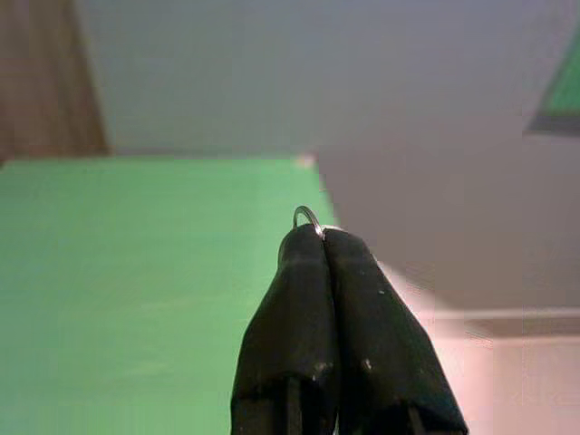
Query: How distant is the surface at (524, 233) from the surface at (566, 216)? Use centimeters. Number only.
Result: 8.9
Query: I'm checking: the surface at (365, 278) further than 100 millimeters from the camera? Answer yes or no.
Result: No.
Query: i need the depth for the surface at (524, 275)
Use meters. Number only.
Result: 0.837
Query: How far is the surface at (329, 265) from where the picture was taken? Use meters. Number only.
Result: 0.078
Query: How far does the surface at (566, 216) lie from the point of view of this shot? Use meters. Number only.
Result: 0.756
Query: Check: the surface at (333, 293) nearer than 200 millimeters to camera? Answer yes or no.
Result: Yes.
